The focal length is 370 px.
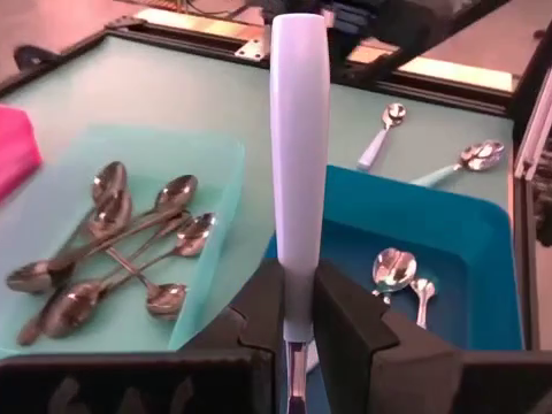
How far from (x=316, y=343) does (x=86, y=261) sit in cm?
33.1

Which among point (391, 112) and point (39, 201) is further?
point (391, 112)

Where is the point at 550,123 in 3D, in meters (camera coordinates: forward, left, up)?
(0.457, -0.330, 0.100)

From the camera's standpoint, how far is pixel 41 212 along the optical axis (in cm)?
40.6

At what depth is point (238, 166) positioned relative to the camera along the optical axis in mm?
369

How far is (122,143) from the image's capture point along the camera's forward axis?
1.349 feet

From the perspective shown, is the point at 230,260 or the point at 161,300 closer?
the point at 161,300

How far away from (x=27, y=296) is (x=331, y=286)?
0.352 meters

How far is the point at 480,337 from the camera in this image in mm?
301

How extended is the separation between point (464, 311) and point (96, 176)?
407 mm

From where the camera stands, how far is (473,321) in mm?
319

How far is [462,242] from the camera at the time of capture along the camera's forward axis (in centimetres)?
36.3

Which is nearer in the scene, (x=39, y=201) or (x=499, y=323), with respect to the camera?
(x=499, y=323)

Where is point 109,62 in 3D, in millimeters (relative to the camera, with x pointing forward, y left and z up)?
(649, 295, 256)

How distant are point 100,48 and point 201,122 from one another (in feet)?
1.075

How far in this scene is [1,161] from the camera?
0.400 metres

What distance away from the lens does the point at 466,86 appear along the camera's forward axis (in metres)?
0.601
